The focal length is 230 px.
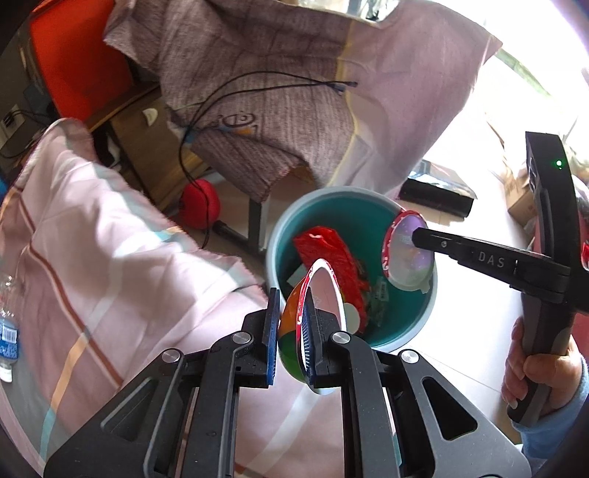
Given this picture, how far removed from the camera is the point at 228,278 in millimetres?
181

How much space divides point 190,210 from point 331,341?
687mm

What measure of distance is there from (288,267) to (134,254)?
26.4 cm

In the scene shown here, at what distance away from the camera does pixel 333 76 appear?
0.401 metres

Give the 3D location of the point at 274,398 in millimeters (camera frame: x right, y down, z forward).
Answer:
(-10, 113, 131)

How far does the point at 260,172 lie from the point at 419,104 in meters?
0.391

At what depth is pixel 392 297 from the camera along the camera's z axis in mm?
332

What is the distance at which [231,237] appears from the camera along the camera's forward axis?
72.8 centimetres

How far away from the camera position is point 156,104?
1.345ft

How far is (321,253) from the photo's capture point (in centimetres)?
34.3

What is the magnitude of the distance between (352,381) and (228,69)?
543 mm

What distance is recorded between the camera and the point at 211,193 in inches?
27.02

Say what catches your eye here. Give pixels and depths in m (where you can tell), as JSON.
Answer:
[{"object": "teal trash bin", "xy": [287, 235]}, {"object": "cloth-draped chair", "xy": [295, 92], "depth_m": 0.342}, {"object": "red ball", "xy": [201, 206], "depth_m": 0.656}, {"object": "pink striped cloth", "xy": [110, 265], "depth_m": 0.154}, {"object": "paper bowl", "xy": [328, 294], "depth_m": 0.142}]

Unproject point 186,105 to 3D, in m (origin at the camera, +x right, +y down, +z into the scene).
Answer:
(-0.196, -0.258, 0.349)

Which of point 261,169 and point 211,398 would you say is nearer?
point 211,398

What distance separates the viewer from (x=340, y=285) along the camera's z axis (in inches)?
13.95

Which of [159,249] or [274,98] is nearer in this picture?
[159,249]
